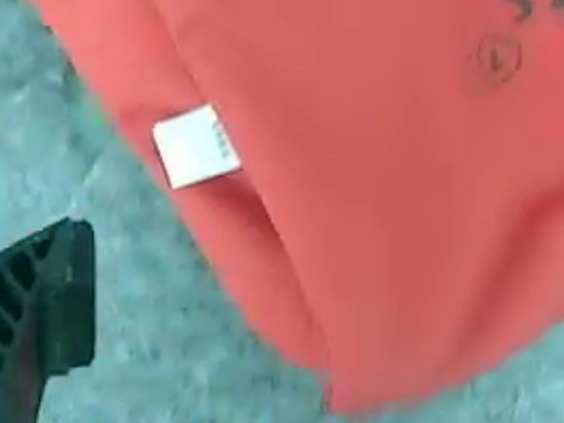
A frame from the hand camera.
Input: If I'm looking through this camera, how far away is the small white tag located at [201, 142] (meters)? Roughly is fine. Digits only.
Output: 0.21
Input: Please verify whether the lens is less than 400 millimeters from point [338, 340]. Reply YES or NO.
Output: YES.
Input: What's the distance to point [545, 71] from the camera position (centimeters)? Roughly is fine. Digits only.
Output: 22
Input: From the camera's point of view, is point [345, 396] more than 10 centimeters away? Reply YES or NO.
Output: YES.
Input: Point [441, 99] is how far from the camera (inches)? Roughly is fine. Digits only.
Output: 8
